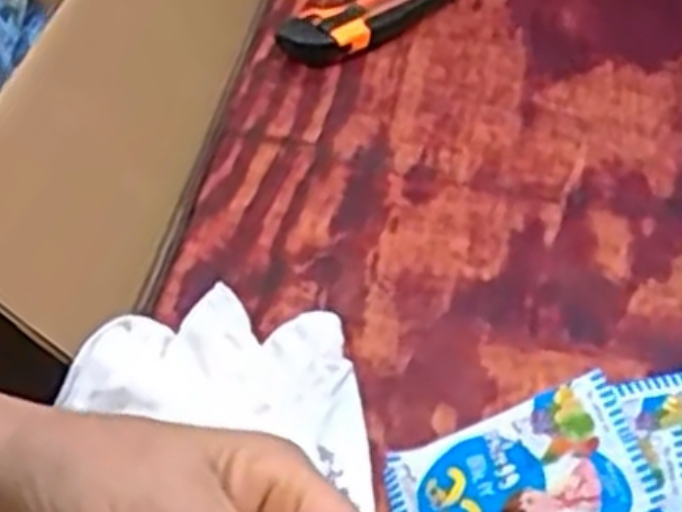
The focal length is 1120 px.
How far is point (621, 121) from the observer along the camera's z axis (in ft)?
2.14

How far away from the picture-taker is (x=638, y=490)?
1.417 ft

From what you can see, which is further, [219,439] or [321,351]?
[321,351]

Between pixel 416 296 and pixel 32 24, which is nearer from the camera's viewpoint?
pixel 416 296

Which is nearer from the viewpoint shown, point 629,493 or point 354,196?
point 629,493

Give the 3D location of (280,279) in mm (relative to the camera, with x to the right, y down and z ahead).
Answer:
(-30, 12, 555)

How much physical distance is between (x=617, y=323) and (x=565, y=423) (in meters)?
0.10

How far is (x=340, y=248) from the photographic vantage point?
575mm

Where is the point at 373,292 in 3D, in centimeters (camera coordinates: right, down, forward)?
(1.6, 1.8, 55.7)

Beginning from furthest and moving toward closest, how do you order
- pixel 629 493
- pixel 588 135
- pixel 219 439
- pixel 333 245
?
1. pixel 588 135
2. pixel 333 245
3. pixel 629 493
4. pixel 219 439

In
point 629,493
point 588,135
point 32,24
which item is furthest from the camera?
point 32,24

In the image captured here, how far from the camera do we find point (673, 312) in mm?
558

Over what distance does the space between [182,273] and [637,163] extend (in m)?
0.26

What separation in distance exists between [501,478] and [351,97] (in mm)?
282

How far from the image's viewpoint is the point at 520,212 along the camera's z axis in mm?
595

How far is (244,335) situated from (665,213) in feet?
0.82

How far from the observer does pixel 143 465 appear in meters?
0.32

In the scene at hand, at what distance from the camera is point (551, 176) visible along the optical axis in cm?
61.8

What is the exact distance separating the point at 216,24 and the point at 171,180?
0.12 m

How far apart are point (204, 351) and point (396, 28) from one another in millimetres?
281

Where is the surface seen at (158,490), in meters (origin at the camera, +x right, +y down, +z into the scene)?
(-0.050, 0.065, 0.310)

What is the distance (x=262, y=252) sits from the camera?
0.57 m

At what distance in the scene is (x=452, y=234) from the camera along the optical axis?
0.59 meters
